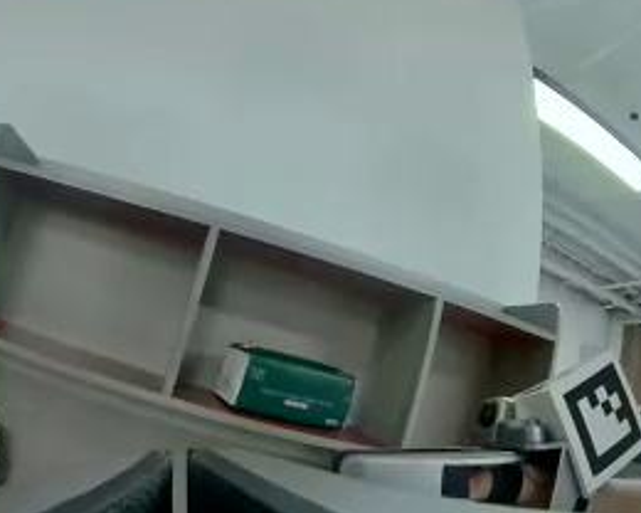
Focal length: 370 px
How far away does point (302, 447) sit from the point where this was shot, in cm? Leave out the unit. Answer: 52.7
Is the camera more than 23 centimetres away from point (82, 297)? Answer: yes
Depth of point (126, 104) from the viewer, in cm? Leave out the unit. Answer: 54.8
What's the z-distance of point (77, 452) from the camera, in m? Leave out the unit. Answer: 0.417
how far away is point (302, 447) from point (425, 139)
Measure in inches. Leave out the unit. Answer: 23.5
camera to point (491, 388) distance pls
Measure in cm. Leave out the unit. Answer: 68.7
